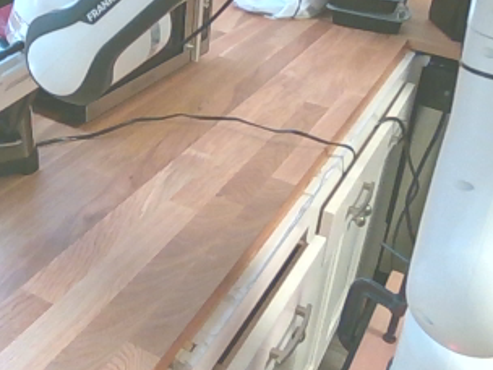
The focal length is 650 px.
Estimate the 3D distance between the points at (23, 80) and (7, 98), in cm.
3.0
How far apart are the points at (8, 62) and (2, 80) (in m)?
0.027
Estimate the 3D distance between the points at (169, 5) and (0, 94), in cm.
29.2
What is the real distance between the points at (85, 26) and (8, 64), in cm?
19.0
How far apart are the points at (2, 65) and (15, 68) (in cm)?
1.5
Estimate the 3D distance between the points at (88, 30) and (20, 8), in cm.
17.3
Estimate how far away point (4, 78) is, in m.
0.743
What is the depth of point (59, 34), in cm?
62.2
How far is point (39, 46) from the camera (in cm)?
63.2
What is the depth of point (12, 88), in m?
0.781
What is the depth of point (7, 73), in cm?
74.6
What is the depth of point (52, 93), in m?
0.650
